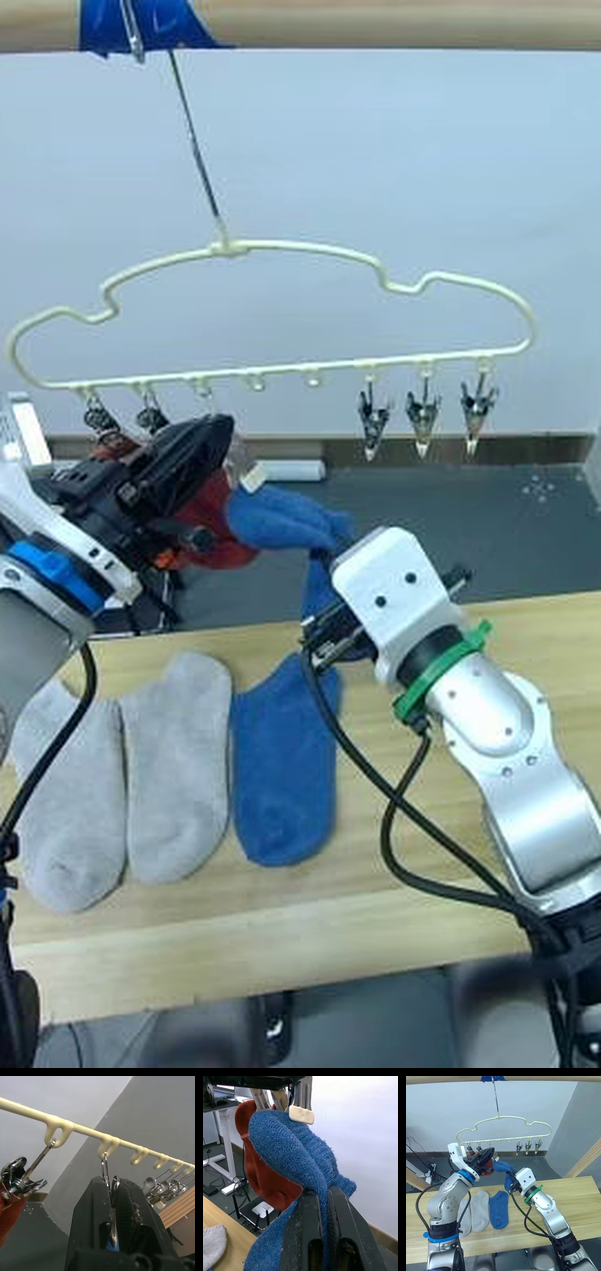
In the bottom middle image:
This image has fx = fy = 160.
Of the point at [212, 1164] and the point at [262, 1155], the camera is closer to the point at [262, 1155].
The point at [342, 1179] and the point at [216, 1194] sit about 1.233m from each other.
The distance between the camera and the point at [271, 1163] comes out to 0.104m.
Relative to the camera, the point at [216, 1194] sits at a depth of 1.156m.
